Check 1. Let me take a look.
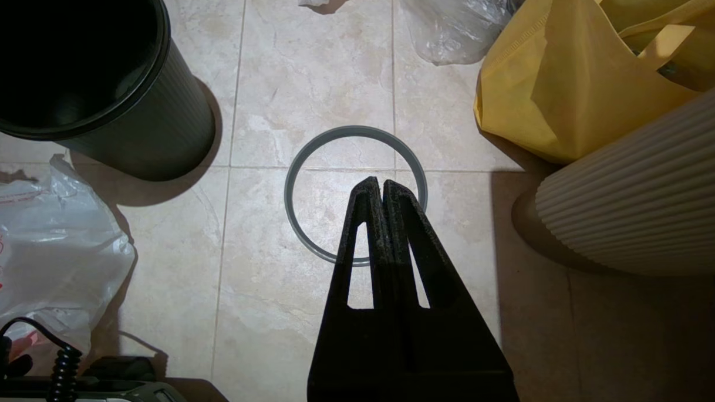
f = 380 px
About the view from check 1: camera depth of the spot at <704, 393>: 24.7 inches
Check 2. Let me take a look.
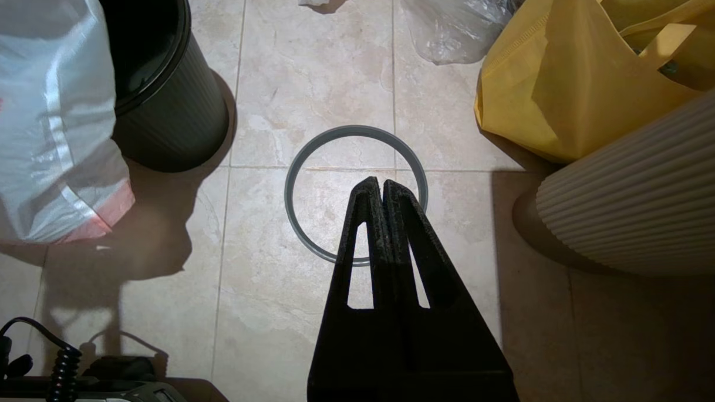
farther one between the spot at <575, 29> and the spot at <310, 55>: the spot at <310, 55>
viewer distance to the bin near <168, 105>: 19.6 inches
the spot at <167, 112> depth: 20.0 inches
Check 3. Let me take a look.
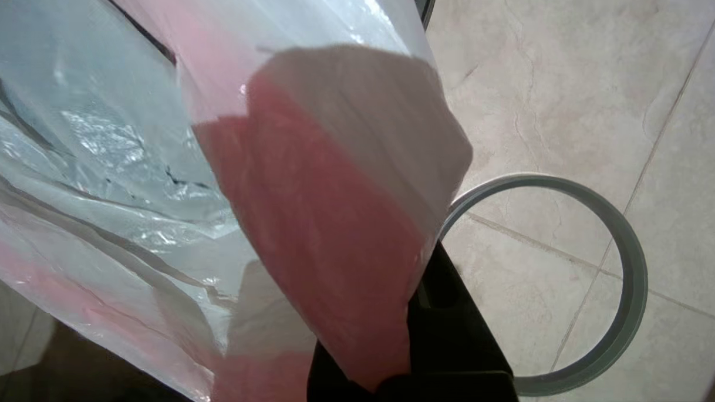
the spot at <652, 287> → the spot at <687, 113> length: 7.9 inches
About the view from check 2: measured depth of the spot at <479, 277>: 25.7 inches
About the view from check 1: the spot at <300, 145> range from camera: 27.3 inches
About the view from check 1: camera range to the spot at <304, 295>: 24.9 inches
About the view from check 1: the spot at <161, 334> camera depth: 24.0 inches
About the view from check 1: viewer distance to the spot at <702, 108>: 12.9 inches
